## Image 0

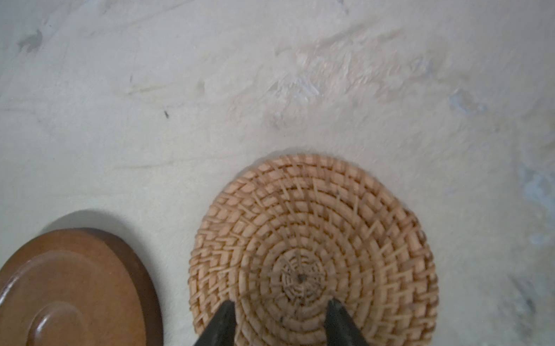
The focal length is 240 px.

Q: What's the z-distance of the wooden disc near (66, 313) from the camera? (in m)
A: 0.125 m
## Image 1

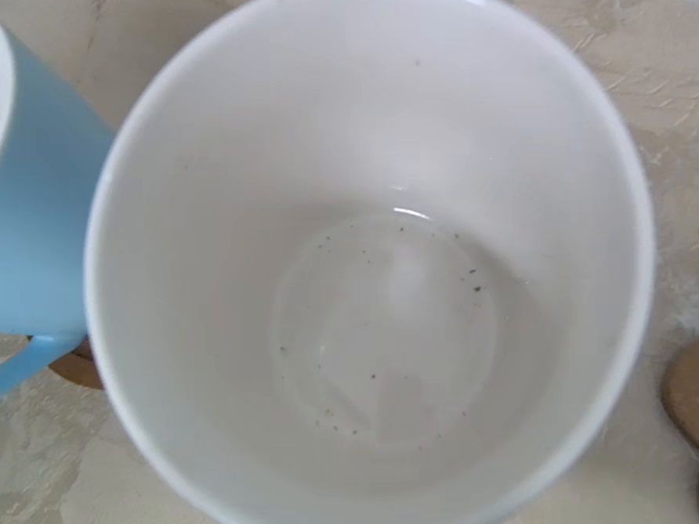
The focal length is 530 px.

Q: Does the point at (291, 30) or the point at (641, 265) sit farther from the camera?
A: the point at (291, 30)
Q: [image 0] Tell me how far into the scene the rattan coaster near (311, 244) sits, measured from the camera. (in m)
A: 0.103 m
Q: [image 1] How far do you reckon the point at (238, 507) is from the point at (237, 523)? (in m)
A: 0.003 m
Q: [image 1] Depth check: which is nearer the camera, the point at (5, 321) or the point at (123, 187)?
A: the point at (123, 187)
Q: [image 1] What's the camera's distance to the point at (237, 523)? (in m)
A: 0.070 m
